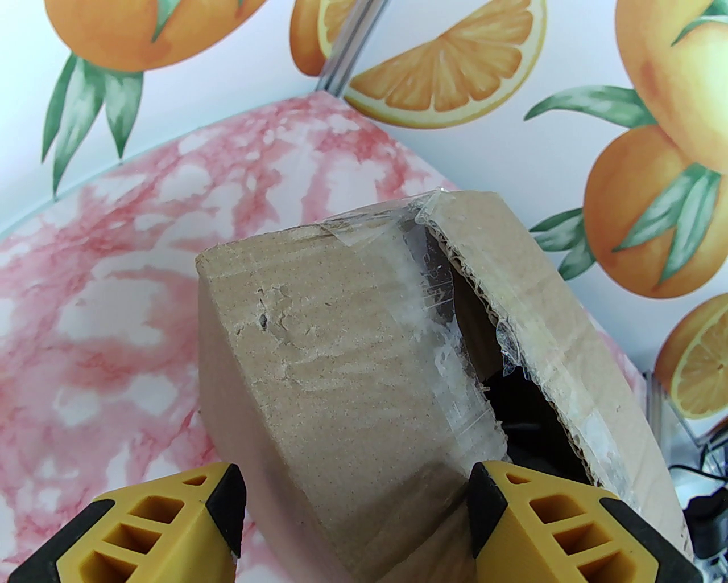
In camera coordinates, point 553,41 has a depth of 35.1 cm.
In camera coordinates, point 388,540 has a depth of 7.3 cm.
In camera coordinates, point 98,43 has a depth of 18.9 cm.
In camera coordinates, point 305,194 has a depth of 36.5 cm.
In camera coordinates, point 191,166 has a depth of 32.4 cm.
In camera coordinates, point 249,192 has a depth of 33.6 cm.
